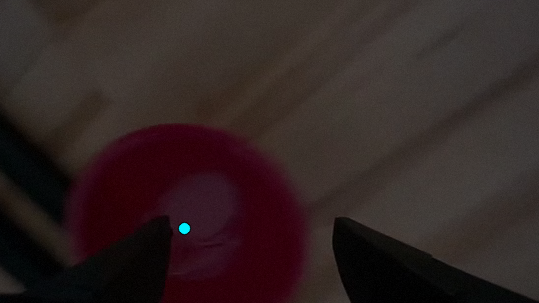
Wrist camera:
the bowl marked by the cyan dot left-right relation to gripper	left
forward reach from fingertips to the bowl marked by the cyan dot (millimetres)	71
